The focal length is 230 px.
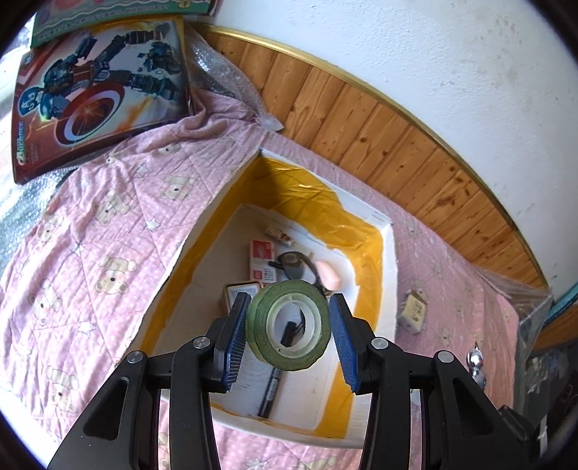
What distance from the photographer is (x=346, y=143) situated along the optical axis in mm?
555

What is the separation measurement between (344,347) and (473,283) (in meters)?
0.777

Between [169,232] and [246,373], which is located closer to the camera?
[246,373]

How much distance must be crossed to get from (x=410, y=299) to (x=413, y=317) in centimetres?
3.7

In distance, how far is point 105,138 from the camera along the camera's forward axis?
1.028 feet

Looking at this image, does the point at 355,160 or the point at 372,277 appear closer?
the point at 372,277

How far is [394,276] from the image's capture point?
0.855ft

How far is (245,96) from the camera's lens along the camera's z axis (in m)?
0.513

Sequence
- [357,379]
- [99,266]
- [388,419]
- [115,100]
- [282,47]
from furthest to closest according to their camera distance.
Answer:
[282,47] > [115,100] > [99,266] > [357,379] > [388,419]

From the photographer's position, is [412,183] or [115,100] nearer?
[115,100]

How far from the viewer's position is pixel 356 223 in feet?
1.155

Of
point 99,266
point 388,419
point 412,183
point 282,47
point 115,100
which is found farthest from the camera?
point 412,183

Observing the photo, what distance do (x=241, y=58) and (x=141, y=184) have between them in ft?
1.390

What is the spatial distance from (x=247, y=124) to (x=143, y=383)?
1.909 feet

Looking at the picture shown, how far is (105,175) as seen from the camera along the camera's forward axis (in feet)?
0.976

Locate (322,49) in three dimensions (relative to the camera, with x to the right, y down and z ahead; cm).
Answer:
(7.8, -43.4, 40.4)

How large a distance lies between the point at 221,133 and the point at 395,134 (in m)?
0.421

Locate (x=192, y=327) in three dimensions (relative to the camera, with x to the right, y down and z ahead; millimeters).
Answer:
(-119, 113, 248)

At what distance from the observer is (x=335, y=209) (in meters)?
0.346

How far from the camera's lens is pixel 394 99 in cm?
43.2

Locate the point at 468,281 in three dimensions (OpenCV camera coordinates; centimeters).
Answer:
(57.8, 14.6, 56.2)

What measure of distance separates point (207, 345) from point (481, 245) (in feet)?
2.770

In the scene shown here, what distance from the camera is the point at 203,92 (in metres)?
0.473
